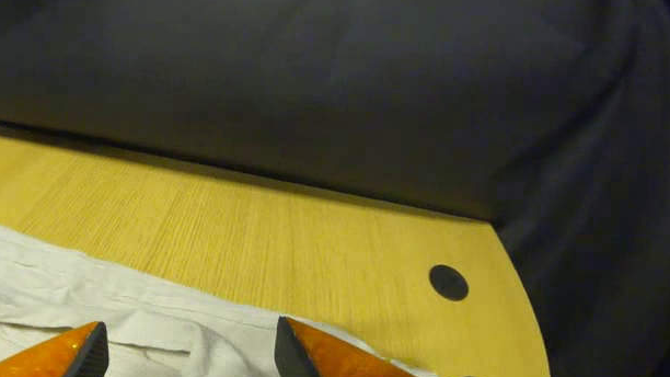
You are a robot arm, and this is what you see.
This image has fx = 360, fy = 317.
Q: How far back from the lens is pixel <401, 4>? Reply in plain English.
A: It's 287 millimeters away.
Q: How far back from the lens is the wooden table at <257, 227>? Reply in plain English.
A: It's 323 millimeters away.
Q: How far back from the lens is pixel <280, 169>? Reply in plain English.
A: It's 388 millimeters away.
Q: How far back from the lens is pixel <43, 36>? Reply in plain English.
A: It's 218 millimeters away.
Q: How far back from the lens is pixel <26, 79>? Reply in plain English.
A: It's 241 millimeters away.
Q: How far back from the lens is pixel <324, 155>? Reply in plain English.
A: It's 383 millimeters away.
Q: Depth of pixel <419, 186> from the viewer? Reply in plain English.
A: Roughly 442 millimeters from the viewpoint.
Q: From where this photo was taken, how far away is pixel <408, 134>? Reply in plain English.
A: Estimated at 382 millimeters.
